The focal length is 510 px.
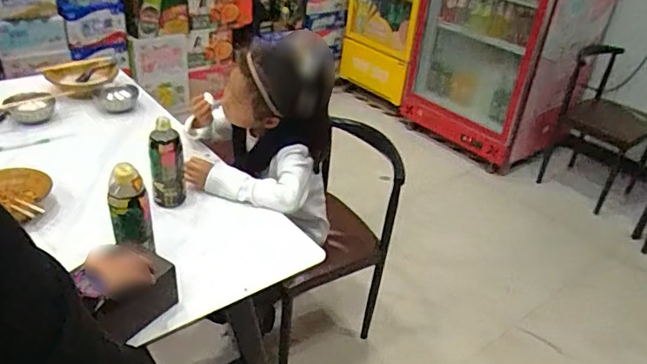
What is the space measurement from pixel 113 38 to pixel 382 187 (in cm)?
147.5

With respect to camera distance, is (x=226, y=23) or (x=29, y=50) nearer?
(x=29, y=50)

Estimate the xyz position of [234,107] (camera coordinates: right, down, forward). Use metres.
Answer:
(-0.195, -0.163, 1.122)

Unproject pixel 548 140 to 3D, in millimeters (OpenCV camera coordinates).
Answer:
(1060, -195, 2417)

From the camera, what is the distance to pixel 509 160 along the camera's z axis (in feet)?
8.10

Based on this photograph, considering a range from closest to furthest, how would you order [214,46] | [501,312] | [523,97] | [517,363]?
1. [517,363]
2. [501,312]
3. [523,97]
4. [214,46]

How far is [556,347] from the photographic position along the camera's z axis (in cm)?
172.4

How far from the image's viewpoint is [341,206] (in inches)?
61.98

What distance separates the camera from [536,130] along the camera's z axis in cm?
241.2

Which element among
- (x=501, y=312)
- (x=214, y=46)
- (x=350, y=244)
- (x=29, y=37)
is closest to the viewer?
(x=350, y=244)

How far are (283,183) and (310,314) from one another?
0.75 metres

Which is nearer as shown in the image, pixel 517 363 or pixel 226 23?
pixel 517 363

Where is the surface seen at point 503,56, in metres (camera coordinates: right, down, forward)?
(0.868, -0.608, 2.479)

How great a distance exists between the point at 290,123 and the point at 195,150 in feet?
0.88

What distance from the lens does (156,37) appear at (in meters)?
2.46

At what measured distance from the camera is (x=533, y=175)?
2440 millimetres

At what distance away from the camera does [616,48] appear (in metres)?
2.38

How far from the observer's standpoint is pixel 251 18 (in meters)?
2.73

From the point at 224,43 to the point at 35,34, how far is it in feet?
2.93

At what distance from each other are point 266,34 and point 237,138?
5.010 ft

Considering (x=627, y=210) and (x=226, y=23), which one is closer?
(x=627, y=210)

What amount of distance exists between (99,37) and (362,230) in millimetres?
1652

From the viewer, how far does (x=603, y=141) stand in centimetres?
237.3
